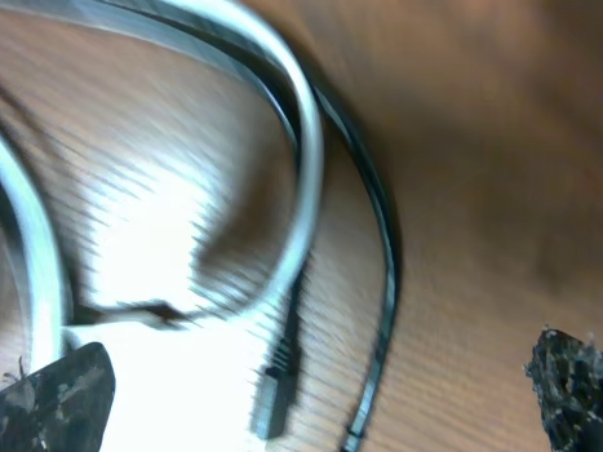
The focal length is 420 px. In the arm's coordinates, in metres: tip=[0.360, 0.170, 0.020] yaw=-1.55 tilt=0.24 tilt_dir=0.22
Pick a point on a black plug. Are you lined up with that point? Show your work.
Black plug: pixel (276, 395)
Spot straight below the gripper: (316, 329)
Error right in the image: about -0.012 m
Error up in the image: about -0.024 m
Image right, in the arm's axes = (cos(yaw), sin(yaw)) = (cos(-1.55), sin(-1.55)) = (0.021, -1.000)
Image up, in the arm's axes = (-sin(yaw), cos(yaw)) = (1.000, 0.021)
Move = error right * image right + error up * image up = -0.012 * (0.021, -1.000) + (-0.024) * (1.000, 0.021) = (-0.024, 0.011) m
New position = tip + move = (0.360, 0.170) + (-0.024, 0.011) = (0.336, 0.181) m
Length of the move = sqrt((-0.024)^2 + 0.011^2) = 0.026 m
Lined up (within 0.02 m)? 0.026 >= 0.02, so no
